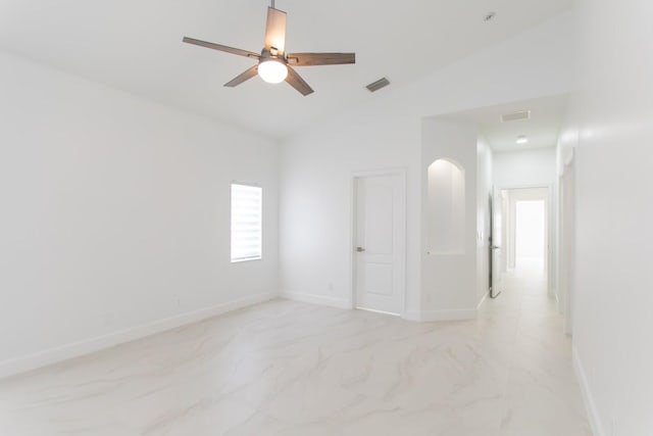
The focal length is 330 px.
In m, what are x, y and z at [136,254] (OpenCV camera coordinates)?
(-2.28, 0.44, 4.00)

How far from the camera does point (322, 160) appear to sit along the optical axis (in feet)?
18.6

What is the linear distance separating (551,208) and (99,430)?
24.6 ft

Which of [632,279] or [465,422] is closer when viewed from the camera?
[632,279]

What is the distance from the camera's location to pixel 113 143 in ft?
12.4

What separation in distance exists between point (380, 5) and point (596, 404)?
366 cm

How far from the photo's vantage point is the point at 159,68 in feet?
11.6

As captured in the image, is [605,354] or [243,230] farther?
[243,230]

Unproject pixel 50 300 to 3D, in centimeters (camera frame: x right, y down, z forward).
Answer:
(-272, 81, 329)

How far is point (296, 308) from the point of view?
17.6ft

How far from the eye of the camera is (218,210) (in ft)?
16.7

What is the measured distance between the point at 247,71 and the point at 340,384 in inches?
109

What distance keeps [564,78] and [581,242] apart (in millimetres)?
1927

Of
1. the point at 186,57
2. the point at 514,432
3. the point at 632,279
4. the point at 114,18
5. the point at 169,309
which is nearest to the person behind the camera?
the point at 632,279

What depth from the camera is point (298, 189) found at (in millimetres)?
5961

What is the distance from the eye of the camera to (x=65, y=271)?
3.40m

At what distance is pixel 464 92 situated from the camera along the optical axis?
4.35 metres

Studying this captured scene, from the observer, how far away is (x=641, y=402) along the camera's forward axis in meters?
1.42

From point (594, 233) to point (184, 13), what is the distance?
3.75 meters

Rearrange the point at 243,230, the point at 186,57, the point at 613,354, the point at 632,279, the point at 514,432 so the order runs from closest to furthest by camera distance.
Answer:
the point at 632,279 → the point at 613,354 → the point at 514,432 → the point at 186,57 → the point at 243,230

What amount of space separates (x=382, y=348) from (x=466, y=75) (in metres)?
3.58

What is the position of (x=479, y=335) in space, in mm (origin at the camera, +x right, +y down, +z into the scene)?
(1894, 1457, 4148)

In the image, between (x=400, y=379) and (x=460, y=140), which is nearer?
(x=400, y=379)
